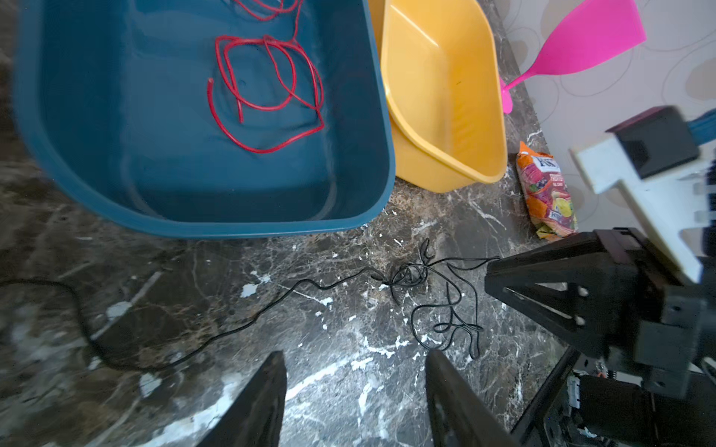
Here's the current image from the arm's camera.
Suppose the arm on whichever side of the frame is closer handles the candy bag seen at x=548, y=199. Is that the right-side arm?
yes
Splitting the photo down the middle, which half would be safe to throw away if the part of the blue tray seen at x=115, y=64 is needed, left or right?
right
